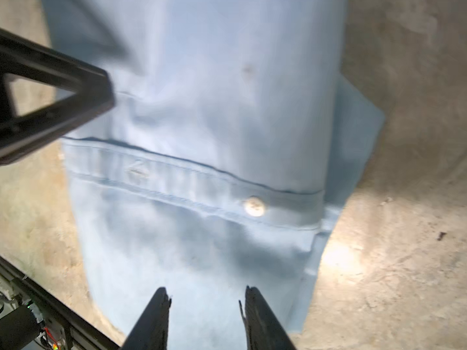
Question: how far ahead of the gripper tips is the button placket located at x=253, y=206 along its axis
Answer: 47 millimetres

Question: Looking at this wrist-camera photo, should the end effector go up or down to be pointed right at the button placket located at x=253, y=206?
Answer: Up

Question: Which way, and how far, should the hand shift sideways to be centered on the button placket located at x=253, y=206?
Answer: Right by 30 millimetres

